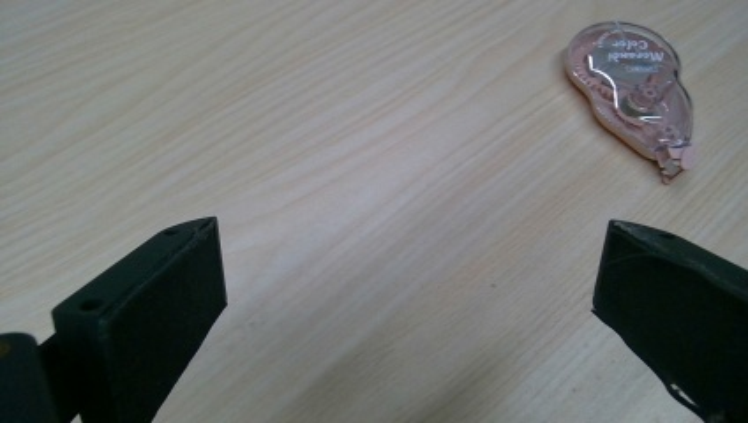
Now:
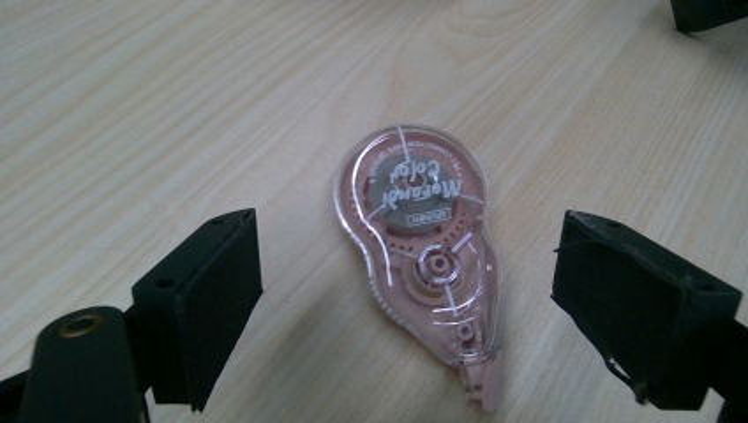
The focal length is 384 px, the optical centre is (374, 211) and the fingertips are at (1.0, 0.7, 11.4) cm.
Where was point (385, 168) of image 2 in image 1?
[609, 41]
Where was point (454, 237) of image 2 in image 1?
[659, 82]
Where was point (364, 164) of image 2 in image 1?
[591, 39]
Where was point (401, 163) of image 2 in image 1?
[620, 40]
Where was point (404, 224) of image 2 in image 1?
[623, 73]
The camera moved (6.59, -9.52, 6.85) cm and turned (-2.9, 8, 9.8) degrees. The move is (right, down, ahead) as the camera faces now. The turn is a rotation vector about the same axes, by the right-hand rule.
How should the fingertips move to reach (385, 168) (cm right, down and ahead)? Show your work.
In image 1: (609, 41)
Lens distortion: small
With the camera's turn undone = (609, 41) rotated by (2.9, -8, -9.8) degrees = (514, -2)
Parallax in y = -2 − 168 = -170 px
Pixels from centre = -2 − 211 = -213 px
Depth = (focal length × move down − pixels from centre × move ahead) / parallax = (384 × (-9.52) − (-213) × 6.85) / (-170) = (-3655.68 − (-1459.05)) / (-170) = -2196.63 / (-170) = 12.9 cm
Right of the camera = (x − centre x) × depth / focal length = (385 − 374) × 12.9 / 384 = 0.4 cm
Down from the camera = (y − centre y) × depth / focal length = (168 − 211) × 12.9 / 384 = -1.4 cm
Offset = (right, down, depth) − fingertips = (0.4, -1.4, 12.9) − (1.0, 0.7, 11.4) = (-0.6, -2.1, 1.5) cm
Between the fingers? no
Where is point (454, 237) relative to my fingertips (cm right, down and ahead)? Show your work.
In image 1: (659, 82)
Lens distortion: small
With the camera's turn undone = (659, 82) rotated by (2.9, -8, -9.8) degrees = (563, 32)
Parallax in y = 32 − 237 = -205 px
Pixels from centre = 32 − 211 = -179 px
Depth = (focal length × move down − pixels from centre × move ahead) / parallax = (384 × (-9.52) − (-179) × 6.85) / (-205) = (-3655.68 − (-1226.15)) / (-205) = -2429.53 / (-205) = 11.9 cm
Right of the camera = (x − centre x) × depth / focal length = (454 − 374) × 11.9 / 384 = 2.5 cm
Down from the camera = (y − centre y) × depth / focal length = (237 − 211) × 11.9 / 384 = 0.8 cm
Offset = (right, down, depth) − fingertips = (2.5, 0.8, 11.9) − (1.0, 0.7, 11.4) = (1.5, 0.1, 0.5) cm
Between the fingers? maybe
